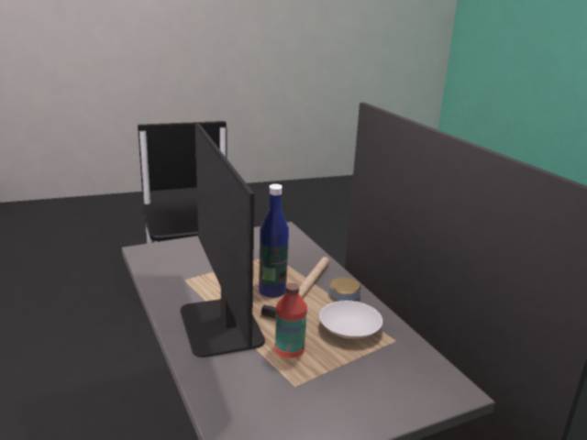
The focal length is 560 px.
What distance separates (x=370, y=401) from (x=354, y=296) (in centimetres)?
37.5

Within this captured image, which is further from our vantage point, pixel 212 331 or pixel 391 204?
pixel 391 204

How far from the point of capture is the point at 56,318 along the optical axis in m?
2.59

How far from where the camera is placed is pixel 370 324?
1365 millimetres

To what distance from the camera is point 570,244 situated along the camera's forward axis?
1214 millimetres

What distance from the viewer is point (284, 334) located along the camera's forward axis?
1224mm

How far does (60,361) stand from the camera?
90.95 inches

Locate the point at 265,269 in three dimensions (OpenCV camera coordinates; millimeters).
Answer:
(-73, 131, 1451)

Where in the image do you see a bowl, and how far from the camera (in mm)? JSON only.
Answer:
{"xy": [350, 319], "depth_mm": 1393}

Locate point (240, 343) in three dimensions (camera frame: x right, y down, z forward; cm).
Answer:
(-12.1, 28.3, 127.3)

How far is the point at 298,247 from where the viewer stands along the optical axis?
5.803 feet

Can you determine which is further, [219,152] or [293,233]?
[293,233]

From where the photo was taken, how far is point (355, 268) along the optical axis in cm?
208.0

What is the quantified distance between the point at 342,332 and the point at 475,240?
0.45 metres

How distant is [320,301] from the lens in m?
1.47

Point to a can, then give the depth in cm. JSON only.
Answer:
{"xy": [344, 290], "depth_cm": 146.3}

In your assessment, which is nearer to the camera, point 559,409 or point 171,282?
point 559,409

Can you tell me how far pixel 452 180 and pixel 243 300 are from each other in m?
0.75

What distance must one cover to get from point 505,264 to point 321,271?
0.50 metres

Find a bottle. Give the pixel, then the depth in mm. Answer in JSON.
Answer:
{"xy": [273, 248], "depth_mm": 1421}
